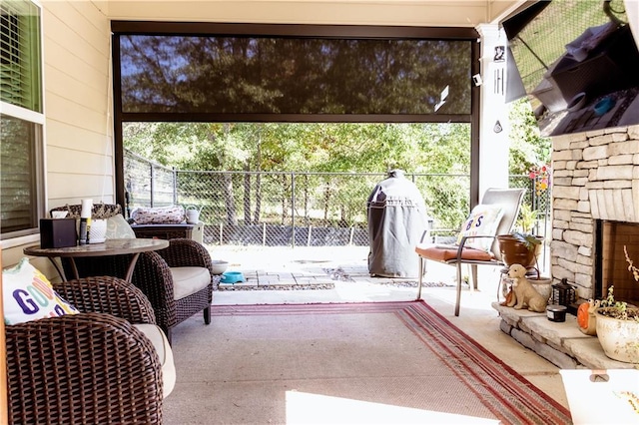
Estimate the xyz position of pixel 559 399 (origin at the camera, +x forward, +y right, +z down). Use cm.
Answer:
(229, 110, 86)

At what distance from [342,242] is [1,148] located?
651 centimetres

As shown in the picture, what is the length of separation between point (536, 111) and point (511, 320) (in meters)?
1.38

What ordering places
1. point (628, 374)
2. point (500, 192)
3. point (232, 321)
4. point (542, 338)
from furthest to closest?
point (500, 192) > point (232, 321) > point (542, 338) > point (628, 374)

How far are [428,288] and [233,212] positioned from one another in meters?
4.70

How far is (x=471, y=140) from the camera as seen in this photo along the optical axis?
5.15 meters

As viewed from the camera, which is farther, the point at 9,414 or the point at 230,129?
the point at 230,129

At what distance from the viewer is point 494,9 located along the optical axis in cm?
482

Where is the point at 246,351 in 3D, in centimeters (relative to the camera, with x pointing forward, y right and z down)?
(302, -44, 84)

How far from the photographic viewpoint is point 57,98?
11.5 ft

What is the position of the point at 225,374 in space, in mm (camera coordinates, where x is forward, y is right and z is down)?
(2643, -500, 860)

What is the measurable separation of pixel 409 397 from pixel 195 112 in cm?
352

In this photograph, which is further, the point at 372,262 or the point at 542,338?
the point at 372,262

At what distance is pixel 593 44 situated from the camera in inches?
103

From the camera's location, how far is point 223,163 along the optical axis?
1039 cm

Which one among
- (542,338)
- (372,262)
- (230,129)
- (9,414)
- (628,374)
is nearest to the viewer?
(9,414)

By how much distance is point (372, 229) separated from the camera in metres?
5.48

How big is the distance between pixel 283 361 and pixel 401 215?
283 cm

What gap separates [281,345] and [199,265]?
0.87 metres

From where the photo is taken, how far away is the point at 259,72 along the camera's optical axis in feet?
16.1

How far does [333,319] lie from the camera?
375cm

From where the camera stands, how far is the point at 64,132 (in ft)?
11.9
